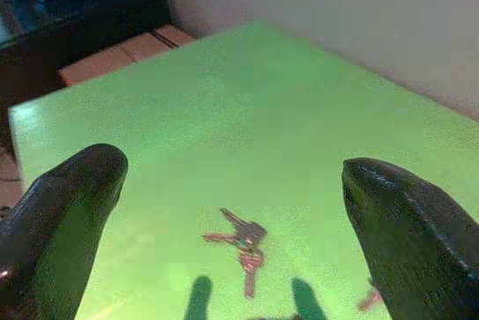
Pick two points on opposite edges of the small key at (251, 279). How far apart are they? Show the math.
Physical size ≈ 3.6 cm
Edge pixels: (251, 254), (251, 298)
Size in the image = 298 − 254 = 44 px
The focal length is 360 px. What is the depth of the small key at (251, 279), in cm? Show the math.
Distance = focal length × physical size ÷ size in the image = 360 × 3.6 ÷ 44 = 29.5 cm
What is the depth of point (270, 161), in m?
0.383
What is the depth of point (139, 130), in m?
0.460
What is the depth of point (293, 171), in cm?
36.8
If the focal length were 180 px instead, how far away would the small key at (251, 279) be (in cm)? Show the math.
Distance = focal length × physical size ÷ size in the image = 180 × 3.6 ÷ 44 = 14.7 cm
